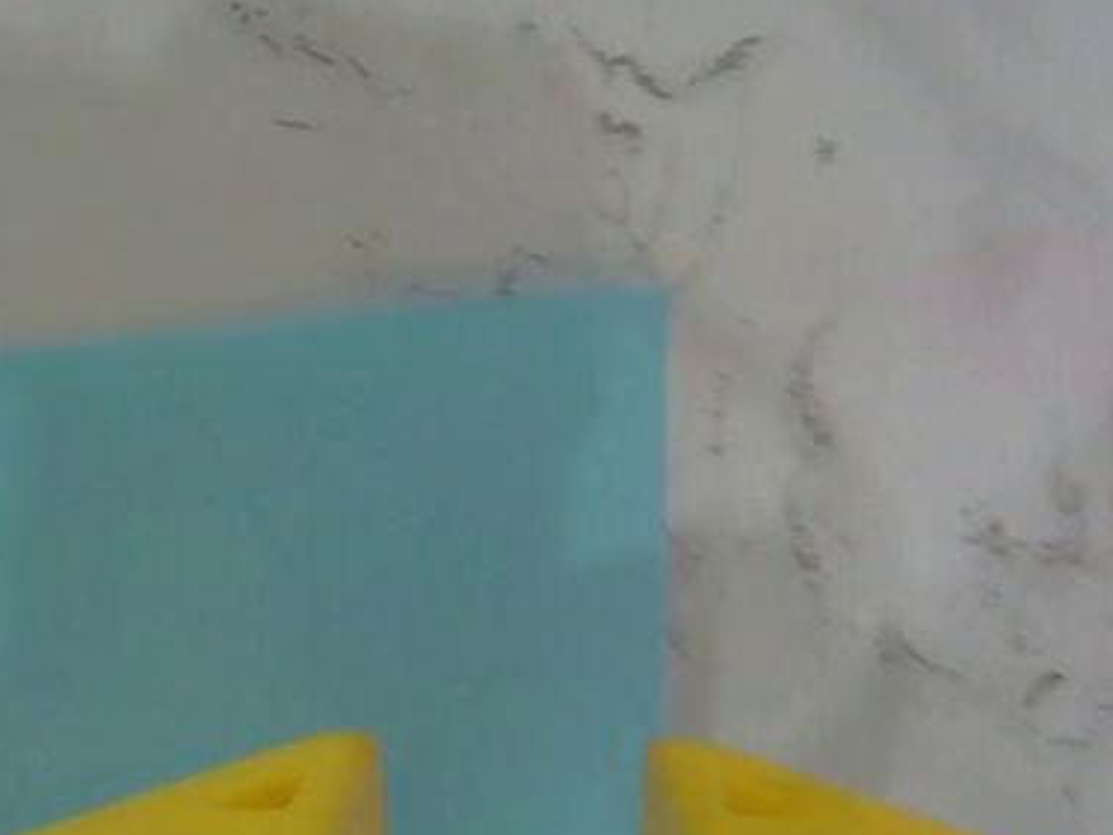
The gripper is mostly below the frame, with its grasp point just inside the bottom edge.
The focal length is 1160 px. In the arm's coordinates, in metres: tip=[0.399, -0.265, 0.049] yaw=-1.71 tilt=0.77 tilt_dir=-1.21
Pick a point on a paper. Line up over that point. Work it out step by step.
Paper: pixel (54, 581)
Where the gripper would land: (297, 670)
Error right in the image ≈ -0.025 m
Error up in the image ≈ 0.014 m
Image right, in the arm's axes = (cos(yaw), sin(yaw)) = (cos(-1.71), sin(-1.71)) = (-0.139, -0.990)
Image up, in the arm's axes = (-sin(yaw), cos(yaw)) = (0.990, -0.139)
Move = error right × image right + error up × image up = -0.025 × (-0.139, -0.990) + 0.014 × (0.990, -0.139) = (0.017, 0.023) m
New position = tip + move = (0.399, -0.265) + (0.017, 0.023) = (0.416, -0.242) m
Length of the move = √(0.017² + 0.023²) = 0.029 m
Lined up already (within 0.02 m)? 0.029 ≥ 0.02, so no
